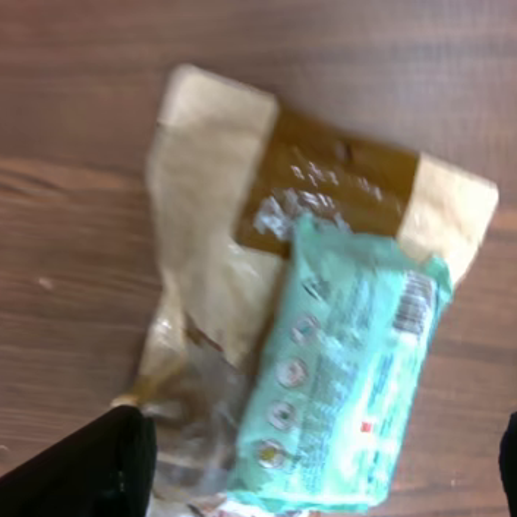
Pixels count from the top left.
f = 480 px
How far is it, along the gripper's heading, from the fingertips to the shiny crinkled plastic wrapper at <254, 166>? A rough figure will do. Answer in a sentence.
The along-axis distance from the fingertips to the shiny crinkled plastic wrapper at <254, 166> works out to 12 centimetres.
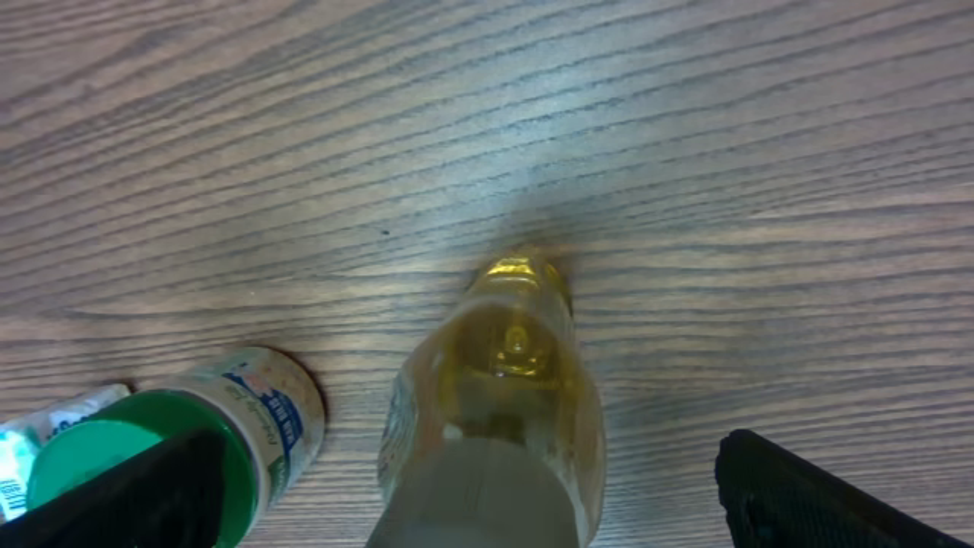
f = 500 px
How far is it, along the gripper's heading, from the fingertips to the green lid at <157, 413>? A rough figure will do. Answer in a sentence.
The along-axis distance from the fingertips to the green lid at <157, 413> works out to 5 centimetres.
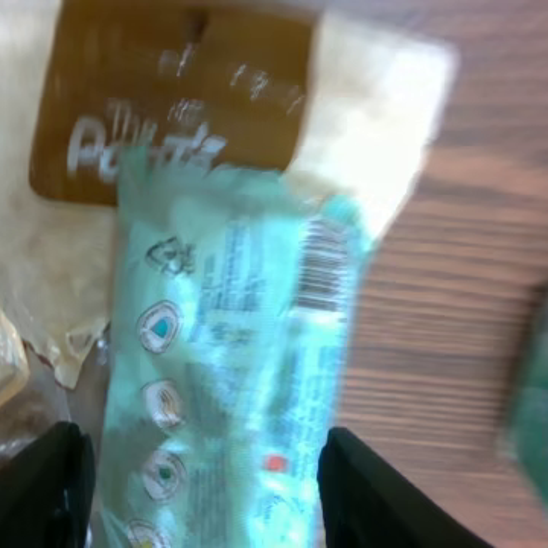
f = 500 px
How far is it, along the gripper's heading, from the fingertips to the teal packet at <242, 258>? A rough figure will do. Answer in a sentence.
The along-axis distance from the fingertips to the teal packet at <242, 258> works out to 4 centimetres.
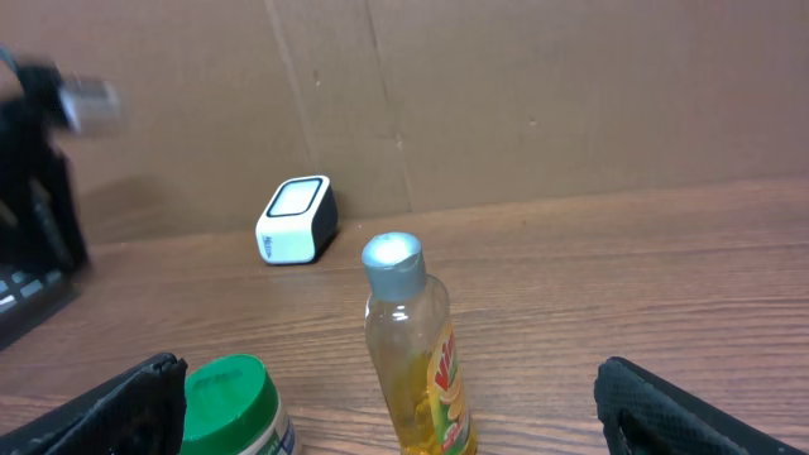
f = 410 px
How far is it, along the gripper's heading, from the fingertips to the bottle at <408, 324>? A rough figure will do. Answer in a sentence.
The along-axis distance from the fingertips to the bottle at <408, 324> works out to 10 centimetres.
